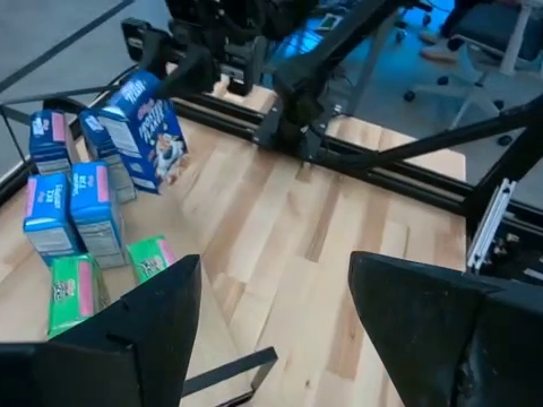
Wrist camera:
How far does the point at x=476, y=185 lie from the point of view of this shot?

0.711 m.

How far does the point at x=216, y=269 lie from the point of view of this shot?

Its depth is about 0.568 m.

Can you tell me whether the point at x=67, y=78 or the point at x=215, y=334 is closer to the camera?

The point at x=215, y=334 is closer to the camera.

